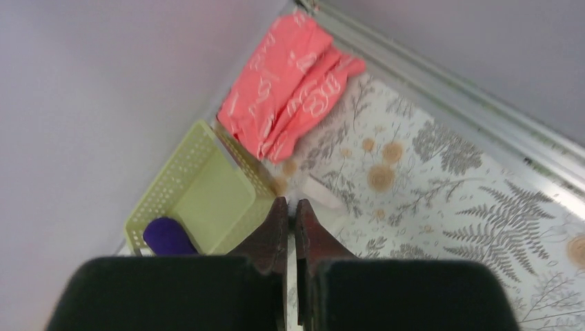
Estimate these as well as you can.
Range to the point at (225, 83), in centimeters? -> about 64.2 cm
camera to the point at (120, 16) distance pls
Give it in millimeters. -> about 450 mm
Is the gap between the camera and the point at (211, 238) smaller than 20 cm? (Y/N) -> N
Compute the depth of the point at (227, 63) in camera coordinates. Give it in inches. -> about 24.2 in
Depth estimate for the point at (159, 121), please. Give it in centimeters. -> about 60.6 cm
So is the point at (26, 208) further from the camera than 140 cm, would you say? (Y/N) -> N
